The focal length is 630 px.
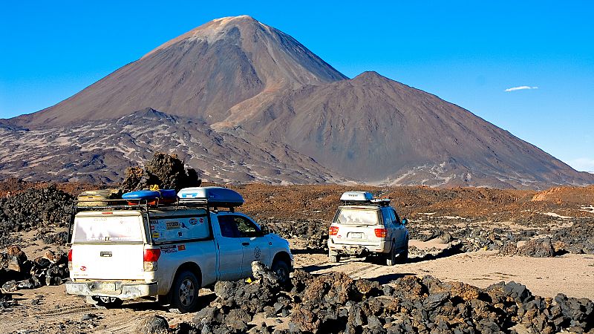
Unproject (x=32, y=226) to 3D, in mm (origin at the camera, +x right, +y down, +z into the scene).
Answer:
(-12165, 2747, 28938)

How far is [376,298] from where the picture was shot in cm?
1026

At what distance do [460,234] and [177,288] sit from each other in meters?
20.0

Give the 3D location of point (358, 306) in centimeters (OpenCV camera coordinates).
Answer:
(93, 209, 944)

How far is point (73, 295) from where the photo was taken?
40.9ft

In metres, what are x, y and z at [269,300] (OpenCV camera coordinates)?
(-0.44, 2.13, 9.98)

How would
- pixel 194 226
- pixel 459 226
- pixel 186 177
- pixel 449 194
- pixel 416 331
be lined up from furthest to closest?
pixel 449 194 > pixel 459 226 > pixel 186 177 > pixel 194 226 > pixel 416 331

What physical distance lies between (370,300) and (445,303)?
1.11 m

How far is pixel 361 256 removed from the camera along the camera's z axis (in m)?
17.2

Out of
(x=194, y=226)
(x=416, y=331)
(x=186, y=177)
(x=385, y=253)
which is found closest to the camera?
(x=416, y=331)

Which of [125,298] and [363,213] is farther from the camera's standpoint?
[363,213]

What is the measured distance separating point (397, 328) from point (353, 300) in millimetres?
1524

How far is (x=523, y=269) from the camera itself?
15969 millimetres

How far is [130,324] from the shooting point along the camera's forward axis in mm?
9633

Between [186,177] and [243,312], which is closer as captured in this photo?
[243,312]

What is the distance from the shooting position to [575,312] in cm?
952

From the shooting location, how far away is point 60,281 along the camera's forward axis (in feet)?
45.4

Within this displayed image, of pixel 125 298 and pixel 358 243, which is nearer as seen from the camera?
pixel 125 298

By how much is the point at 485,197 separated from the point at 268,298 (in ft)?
176

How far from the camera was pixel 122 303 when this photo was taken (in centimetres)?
1133

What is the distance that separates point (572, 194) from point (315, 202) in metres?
22.3

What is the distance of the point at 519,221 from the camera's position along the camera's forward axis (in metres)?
35.1

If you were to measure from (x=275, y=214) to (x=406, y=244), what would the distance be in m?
24.3
